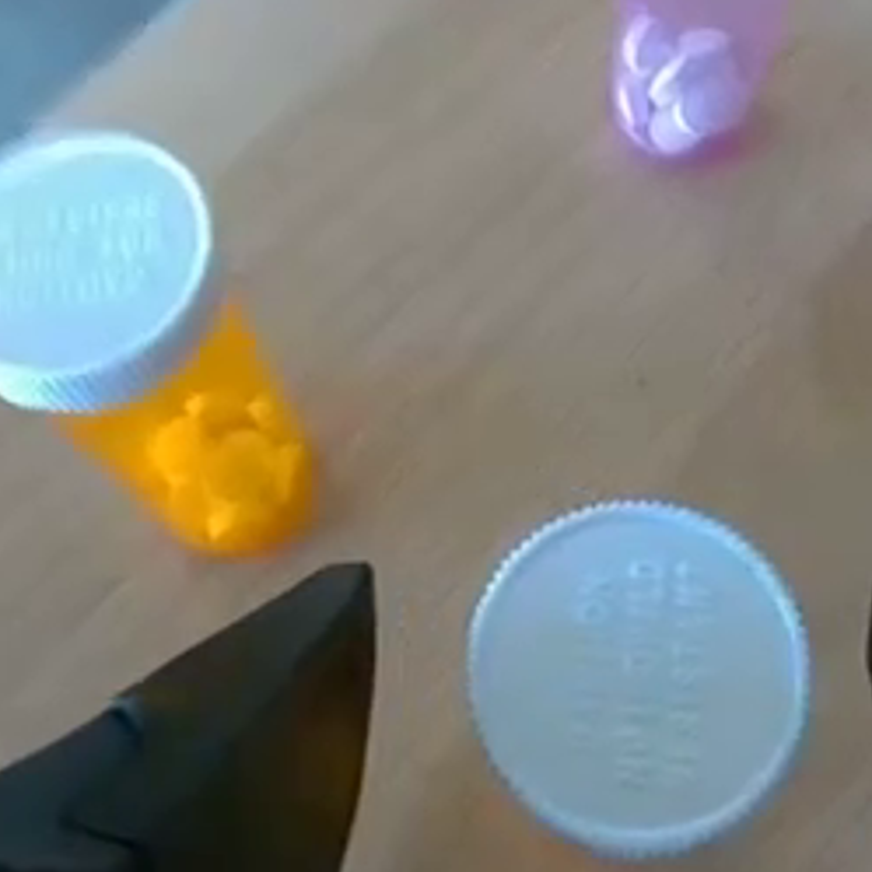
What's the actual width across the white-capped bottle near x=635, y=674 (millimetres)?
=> 25 mm
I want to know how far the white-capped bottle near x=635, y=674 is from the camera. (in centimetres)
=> 8.5 cm
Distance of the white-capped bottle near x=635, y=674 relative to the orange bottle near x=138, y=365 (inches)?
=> 2.0 in
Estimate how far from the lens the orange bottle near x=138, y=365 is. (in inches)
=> 4.0 in
